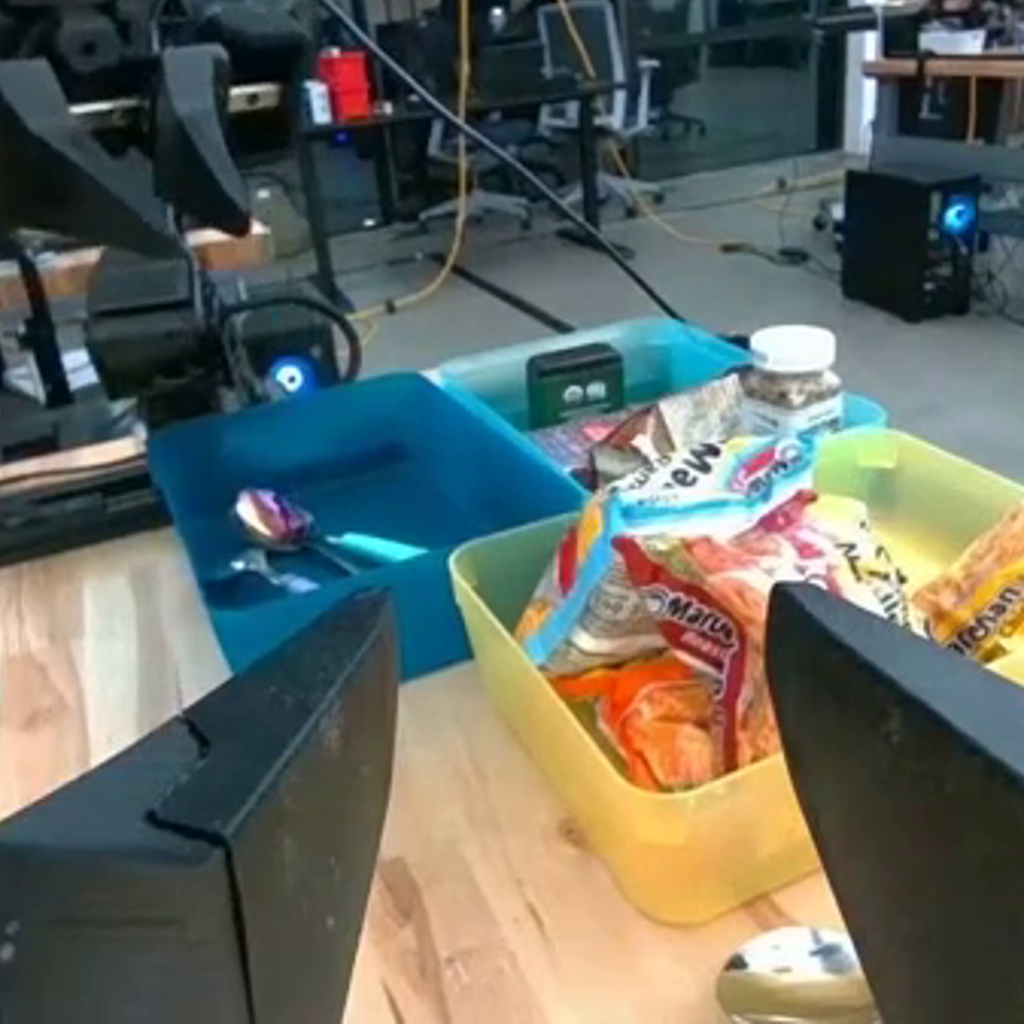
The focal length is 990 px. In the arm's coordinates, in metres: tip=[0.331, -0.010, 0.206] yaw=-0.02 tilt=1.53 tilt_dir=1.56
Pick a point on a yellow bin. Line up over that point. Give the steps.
Yellow bin: at (706, 846)
Spot straight below the gripper: below the picture
Gap right in the picture ≈ 0.026 m
Gap up in the picture ≈ 0.150 m
Picture right, in the arm's axes = (cos(yaw), sin(yaw)) = (cos(-0.02), sin(-0.02)) = (1.000, -0.020)
Picture up, in the arm's axes = (-sin(yaw), cos(yaw)) = (0.020, 1.000)
Move = gap right · picture right + gap up · picture up = 0.026 · (1.000, -0.020) + 0.150 · (0.020, 1.000) = (0.029, 0.149) m
New position = tip + move = (0.331, -0.010) + (0.029, 0.149) = (0.360, 0.139) m
Length of the move = √(0.029² + 0.149²) = 0.152 m
Lined up already (within 0.02 m)? 0.152 ≥ 0.02, so no
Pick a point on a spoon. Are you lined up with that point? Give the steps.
Spoon: at (794, 976)
Spot straight below the gripper: below the picture
Gap right in the picture ≈ 0.045 m
Gap up in the picture ≈ 0.115 m
Picture right, in the arm's axes = (cos(yaw), sin(yaw)) = (cos(-0.02), sin(-0.02)) = (1.000, -0.020)
Picture up, in the arm's axes = (-sin(yaw), cos(yaw)) = (0.020, 1.000)
Move = gap right · picture right + gap up · picture up = 0.045 · (1.000, -0.020) + 0.115 · (0.020, 1.000) = (0.047, 0.114) m
New position = tip + move = (0.331, -0.010) + (0.047, 0.114) = (0.378, 0.104) m
Length of the move = √(0.047² + 0.114²) = 0.123 m
Lined up (within 0.02 m)? 0.123 ≥ 0.02, so no
